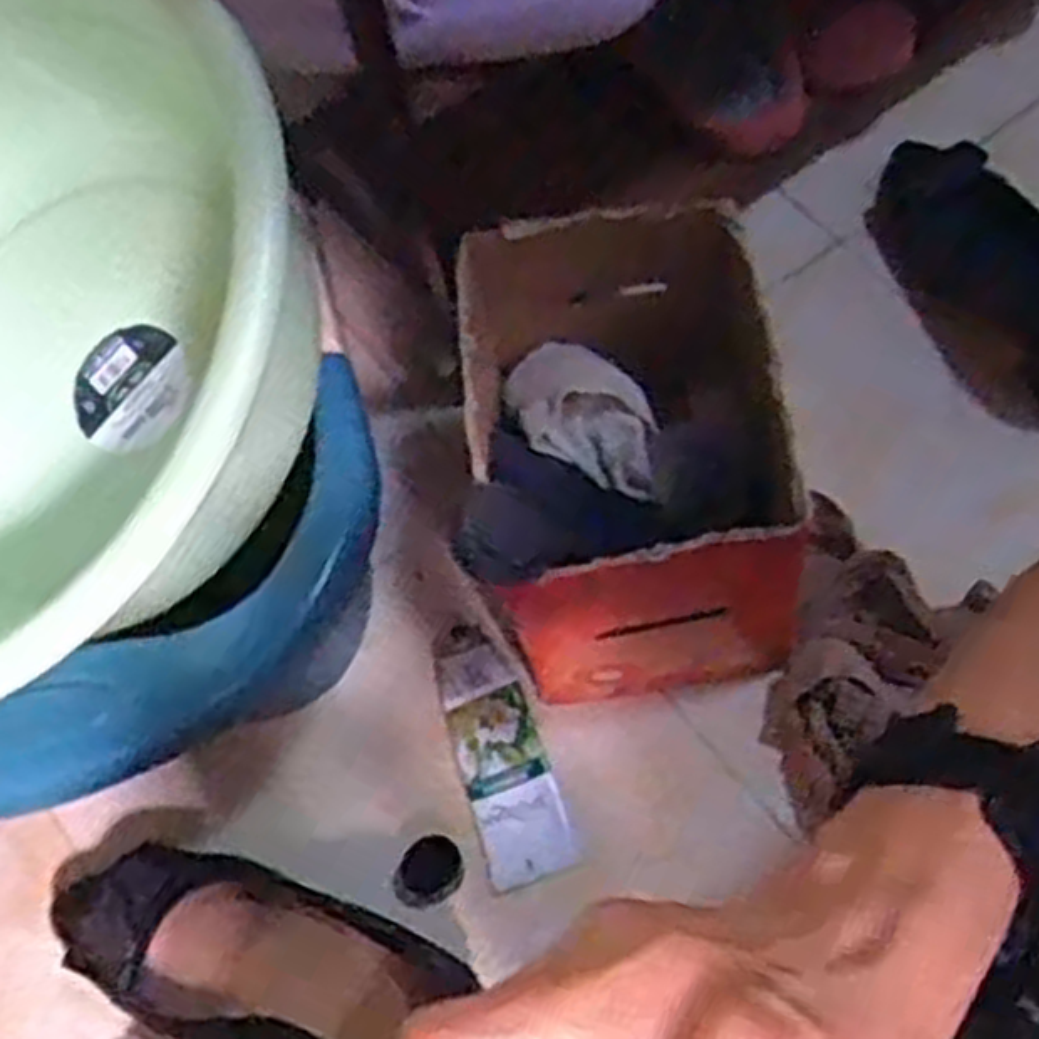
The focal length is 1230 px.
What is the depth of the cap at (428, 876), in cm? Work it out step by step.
Endpoints: (428, 835), (428, 907)
Physical size: about 3.8 cm
Apparent size = 907 - 835 = 72 px
Distance = focal length * physical size / apparent size = 1230 * 3.8 / 72 = 64.9 cm
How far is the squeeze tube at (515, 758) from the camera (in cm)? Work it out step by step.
Endpoints: (459, 622), (539, 879)
Physical size: about 14.7 cm
Apparent size = sqrt((539 - 459)^2 + (879 - 622)^2) = 269 px
Distance = focal length * physical size / apparent size = 1230 * 14.7 / 269 = 67.2 cm
